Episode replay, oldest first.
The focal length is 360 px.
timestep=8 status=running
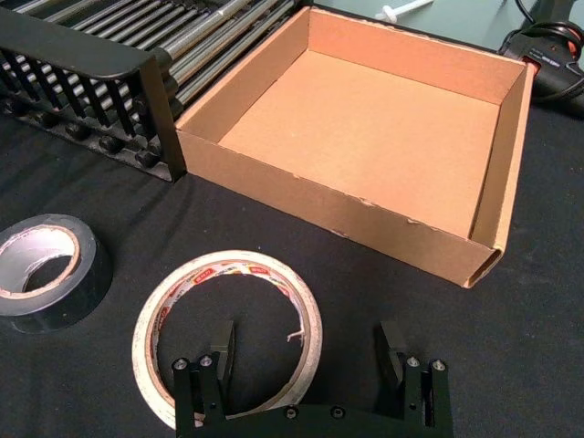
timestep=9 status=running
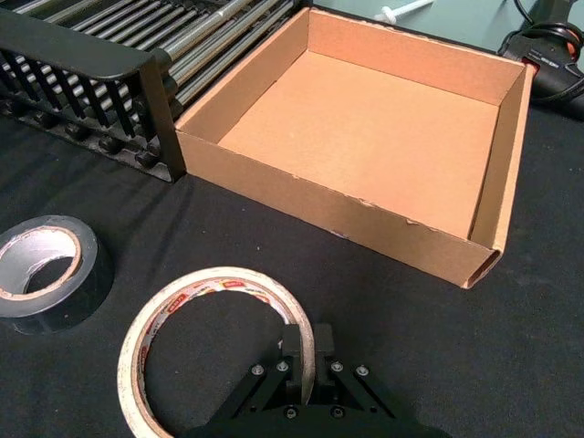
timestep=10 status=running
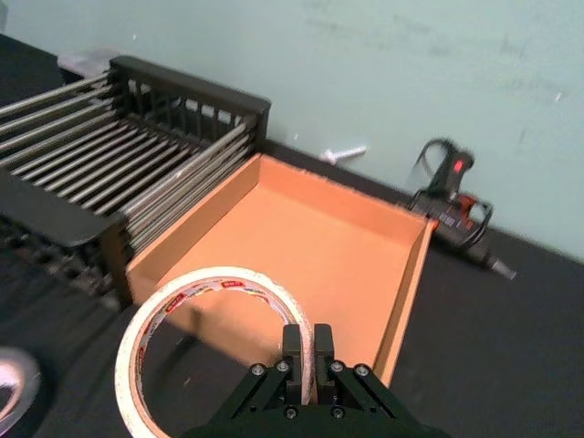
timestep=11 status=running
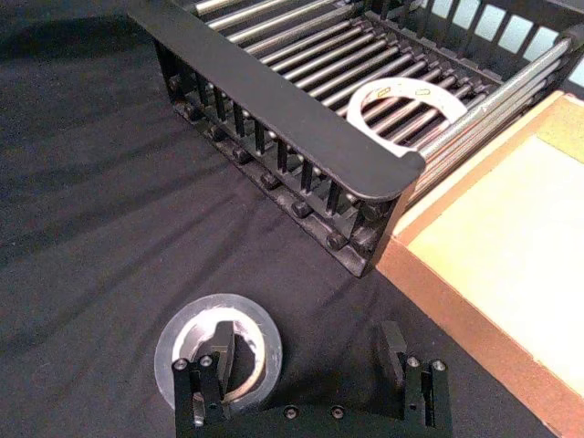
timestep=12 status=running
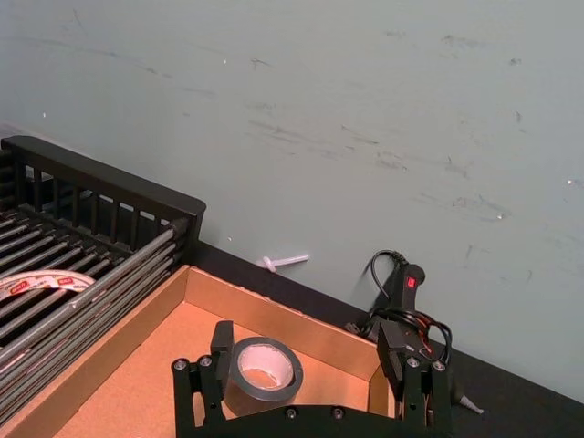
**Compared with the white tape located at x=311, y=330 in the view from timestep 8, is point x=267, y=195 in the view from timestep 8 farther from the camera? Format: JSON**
{"result": true}

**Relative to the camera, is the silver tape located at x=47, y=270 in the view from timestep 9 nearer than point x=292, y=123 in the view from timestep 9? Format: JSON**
{"result": true}

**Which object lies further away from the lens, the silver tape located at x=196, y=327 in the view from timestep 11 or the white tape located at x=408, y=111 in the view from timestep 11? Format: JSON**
{"result": "white tape"}

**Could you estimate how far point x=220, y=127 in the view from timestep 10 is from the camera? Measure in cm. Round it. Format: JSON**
{"result_cm": 43}

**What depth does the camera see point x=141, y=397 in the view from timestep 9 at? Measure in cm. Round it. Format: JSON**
{"result_cm": 17}

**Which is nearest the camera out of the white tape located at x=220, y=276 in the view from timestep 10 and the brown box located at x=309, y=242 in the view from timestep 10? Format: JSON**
{"result": "white tape"}

